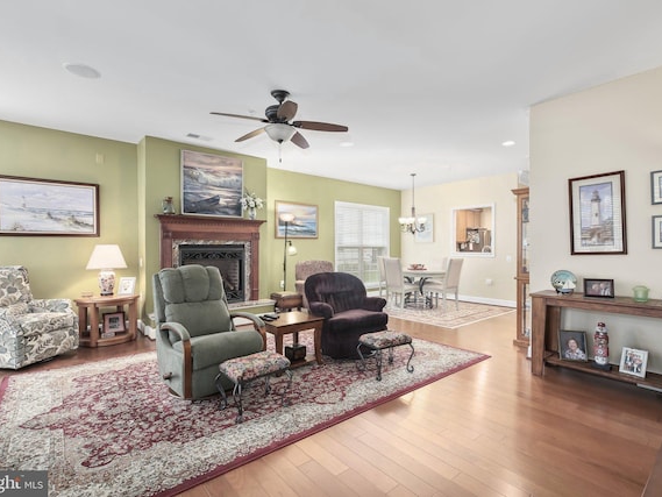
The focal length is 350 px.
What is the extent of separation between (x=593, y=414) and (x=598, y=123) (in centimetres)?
265

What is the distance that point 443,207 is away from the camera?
27.5 ft

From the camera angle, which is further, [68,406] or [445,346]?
[445,346]

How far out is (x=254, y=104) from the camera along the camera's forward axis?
3810 mm

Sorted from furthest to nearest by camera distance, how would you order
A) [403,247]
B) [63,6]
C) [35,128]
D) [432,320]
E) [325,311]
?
[403,247] > [432,320] > [35,128] > [325,311] > [63,6]

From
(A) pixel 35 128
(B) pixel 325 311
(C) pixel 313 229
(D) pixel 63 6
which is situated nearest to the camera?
(D) pixel 63 6

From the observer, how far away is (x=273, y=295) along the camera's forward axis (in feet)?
20.1

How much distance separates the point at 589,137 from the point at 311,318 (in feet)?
11.0

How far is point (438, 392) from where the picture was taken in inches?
119

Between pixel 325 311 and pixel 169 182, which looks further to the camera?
pixel 169 182

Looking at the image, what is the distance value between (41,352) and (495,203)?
7.85m

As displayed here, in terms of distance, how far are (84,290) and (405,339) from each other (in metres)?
4.50

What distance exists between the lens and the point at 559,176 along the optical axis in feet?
11.8

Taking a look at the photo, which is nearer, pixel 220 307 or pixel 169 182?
pixel 220 307

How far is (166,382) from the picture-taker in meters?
3.06

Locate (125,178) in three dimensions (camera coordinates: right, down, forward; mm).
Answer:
(-3063, -1040, 5266)

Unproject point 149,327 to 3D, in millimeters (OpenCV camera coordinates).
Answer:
(-2561, 1119, 4987)

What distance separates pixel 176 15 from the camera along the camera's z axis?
2.39 m

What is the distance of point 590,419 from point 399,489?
67.1 inches

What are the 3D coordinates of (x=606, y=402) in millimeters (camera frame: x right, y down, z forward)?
(2276, 1266, 2808)

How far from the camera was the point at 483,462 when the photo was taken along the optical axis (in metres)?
2.04

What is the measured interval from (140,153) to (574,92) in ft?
18.3

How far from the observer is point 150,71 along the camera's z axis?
3161mm
